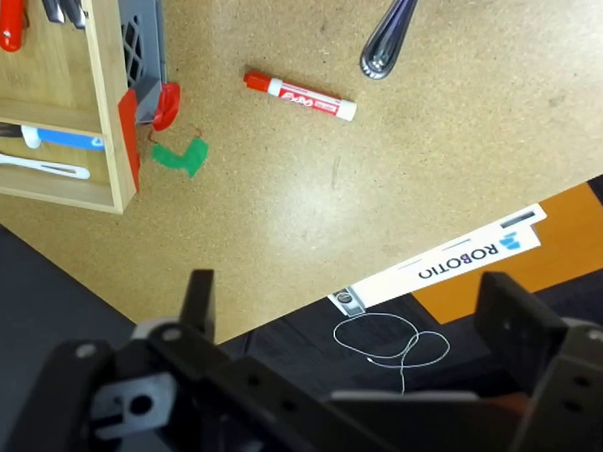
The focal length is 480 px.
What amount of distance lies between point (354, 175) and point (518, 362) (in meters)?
0.472

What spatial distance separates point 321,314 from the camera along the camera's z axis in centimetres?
224.1

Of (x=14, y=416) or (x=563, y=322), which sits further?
(x=14, y=416)

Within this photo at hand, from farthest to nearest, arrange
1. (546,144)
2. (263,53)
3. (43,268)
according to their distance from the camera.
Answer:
(43,268), (546,144), (263,53)

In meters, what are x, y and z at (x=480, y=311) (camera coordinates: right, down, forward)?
(0.059, 0.028, 0.166)

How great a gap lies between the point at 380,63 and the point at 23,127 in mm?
347

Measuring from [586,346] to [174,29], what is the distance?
48.9cm

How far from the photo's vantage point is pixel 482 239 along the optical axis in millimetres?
1070

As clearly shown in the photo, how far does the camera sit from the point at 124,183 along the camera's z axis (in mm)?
458

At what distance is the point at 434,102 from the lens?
0.520 metres

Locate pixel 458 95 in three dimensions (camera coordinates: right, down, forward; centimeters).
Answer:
(15.9, -13.3, 51.0)

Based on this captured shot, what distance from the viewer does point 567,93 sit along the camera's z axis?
0.495m

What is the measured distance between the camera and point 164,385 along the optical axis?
0.111m

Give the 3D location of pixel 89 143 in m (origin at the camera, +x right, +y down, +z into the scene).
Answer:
(-0.194, -0.075, 0.428)

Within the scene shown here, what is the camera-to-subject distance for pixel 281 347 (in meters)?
2.465

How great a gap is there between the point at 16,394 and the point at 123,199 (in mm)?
426

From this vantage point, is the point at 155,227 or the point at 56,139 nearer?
the point at 56,139

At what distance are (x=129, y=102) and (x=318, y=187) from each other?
0.272 meters

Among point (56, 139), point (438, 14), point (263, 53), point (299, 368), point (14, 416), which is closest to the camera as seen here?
point (56, 139)

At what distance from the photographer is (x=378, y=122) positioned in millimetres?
548

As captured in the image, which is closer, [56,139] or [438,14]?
[56,139]

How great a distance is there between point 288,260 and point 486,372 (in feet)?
6.265

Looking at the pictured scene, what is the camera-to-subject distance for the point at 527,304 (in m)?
0.139
